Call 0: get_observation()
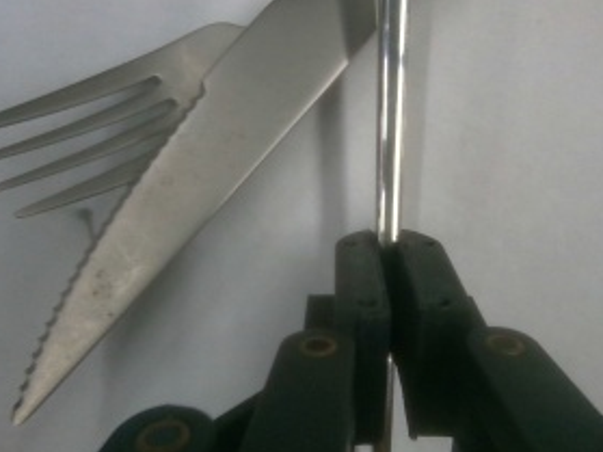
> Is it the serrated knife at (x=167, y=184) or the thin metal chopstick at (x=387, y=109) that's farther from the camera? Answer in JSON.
{"estimate": "thin metal chopstick"}
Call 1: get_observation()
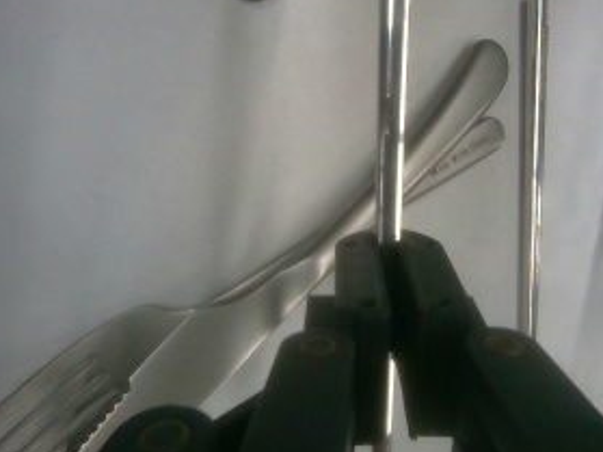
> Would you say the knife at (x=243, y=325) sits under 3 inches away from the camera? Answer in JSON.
{"estimate": false}
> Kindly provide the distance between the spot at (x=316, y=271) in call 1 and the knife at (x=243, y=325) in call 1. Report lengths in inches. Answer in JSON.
{"estimate_in": 1.1}
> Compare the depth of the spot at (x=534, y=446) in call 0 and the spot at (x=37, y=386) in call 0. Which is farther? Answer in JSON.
{"estimate": "spot at (x=37, y=386) in call 0"}
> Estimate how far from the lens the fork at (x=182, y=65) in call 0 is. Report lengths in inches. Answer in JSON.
{"estimate_in": 4.2}
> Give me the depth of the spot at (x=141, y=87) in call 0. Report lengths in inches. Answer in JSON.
{"estimate_in": 4.2}
